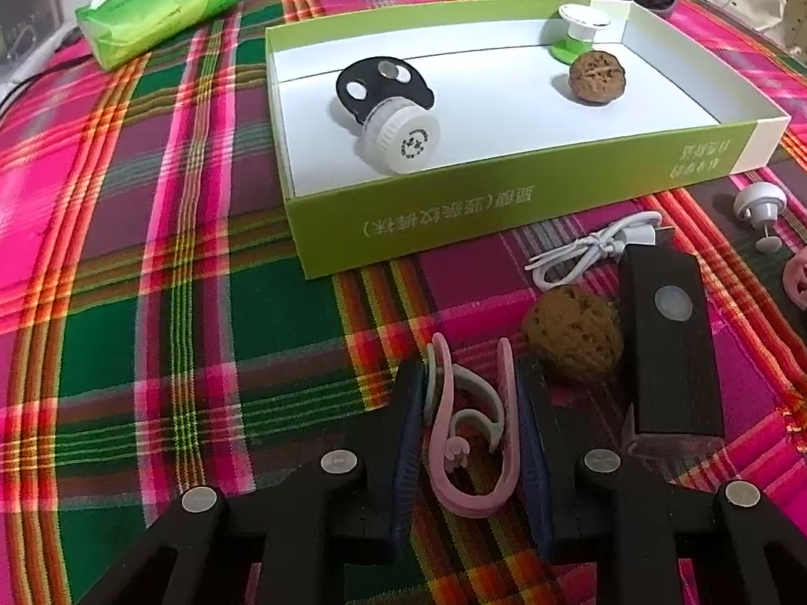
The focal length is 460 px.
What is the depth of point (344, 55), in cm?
23.3
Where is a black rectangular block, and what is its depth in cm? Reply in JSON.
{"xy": [671, 345], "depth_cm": 11.8}
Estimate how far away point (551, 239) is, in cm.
17.0
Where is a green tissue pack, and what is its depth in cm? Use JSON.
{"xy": [163, 3], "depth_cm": 26.2}
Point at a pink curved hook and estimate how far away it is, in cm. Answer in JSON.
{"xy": [468, 451], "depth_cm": 10.9}
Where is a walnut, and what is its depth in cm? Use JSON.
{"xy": [574, 334], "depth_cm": 11.9}
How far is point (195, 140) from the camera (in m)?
0.199
